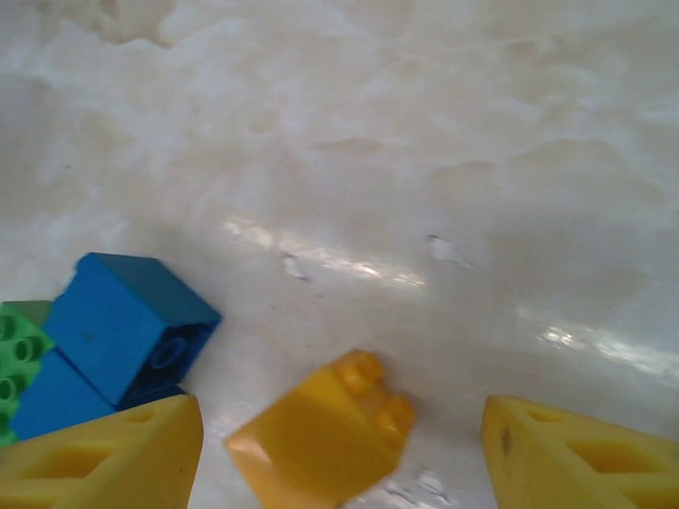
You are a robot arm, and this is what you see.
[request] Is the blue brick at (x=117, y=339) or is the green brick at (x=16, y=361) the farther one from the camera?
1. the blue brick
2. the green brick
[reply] 2
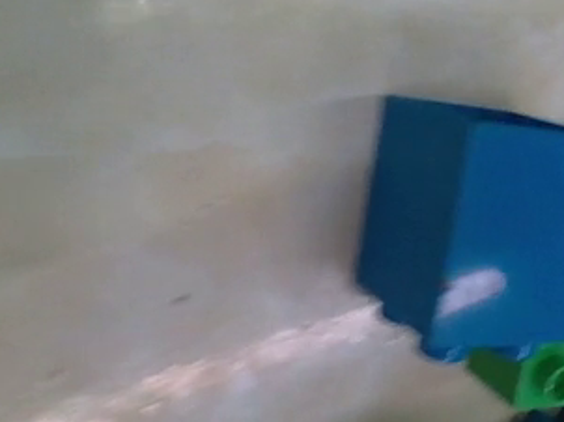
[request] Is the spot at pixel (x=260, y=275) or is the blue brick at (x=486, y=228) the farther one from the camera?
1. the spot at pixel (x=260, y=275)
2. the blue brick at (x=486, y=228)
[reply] 1
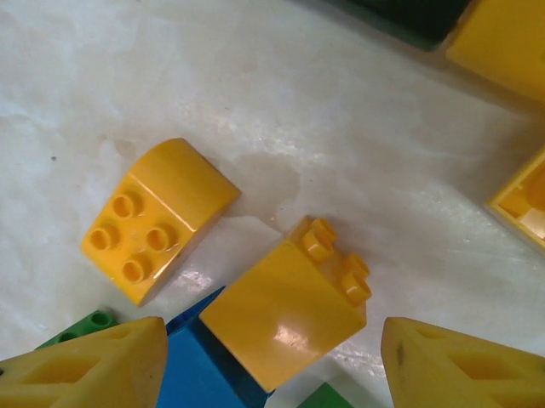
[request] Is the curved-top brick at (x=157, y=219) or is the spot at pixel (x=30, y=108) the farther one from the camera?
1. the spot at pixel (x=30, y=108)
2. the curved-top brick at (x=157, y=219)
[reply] 1
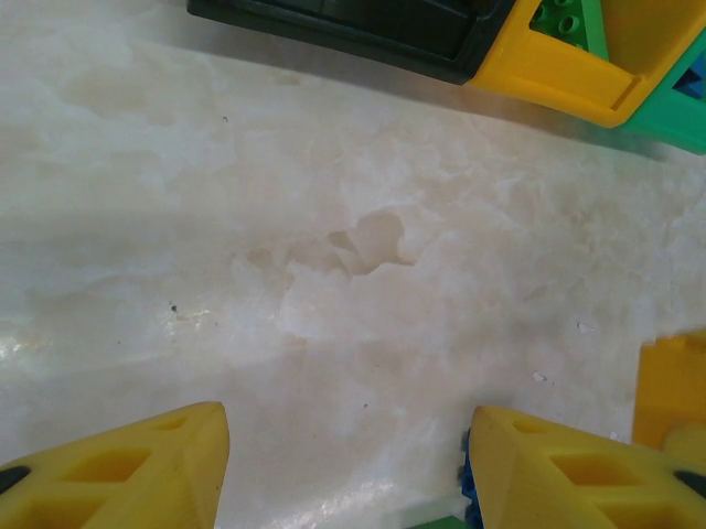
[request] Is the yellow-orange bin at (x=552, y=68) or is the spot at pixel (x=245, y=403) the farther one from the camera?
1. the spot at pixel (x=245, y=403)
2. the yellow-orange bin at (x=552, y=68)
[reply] 2
